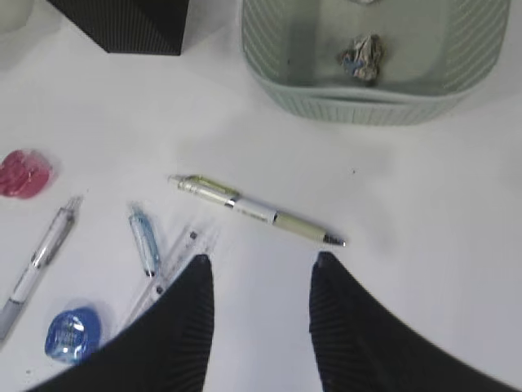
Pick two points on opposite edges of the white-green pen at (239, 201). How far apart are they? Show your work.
Real size ≈ 14.7 cm
Edges: (173, 175), (345, 245)
Apparent size = √((345 - 173)² + (245 - 175)²) = 186 px
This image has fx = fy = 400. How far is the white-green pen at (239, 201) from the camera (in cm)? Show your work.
Distance = focal length × real size / apparent size = 400 × 14.7 / 186 = 31.6 cm
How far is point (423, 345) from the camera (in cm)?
7.3
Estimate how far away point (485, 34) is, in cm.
24.2
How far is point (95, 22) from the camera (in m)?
0.311
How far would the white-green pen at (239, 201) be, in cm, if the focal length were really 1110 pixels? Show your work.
Distance = focal length × real size / apparent size = 1110 × 14.7 / 186 = 87.7 cm
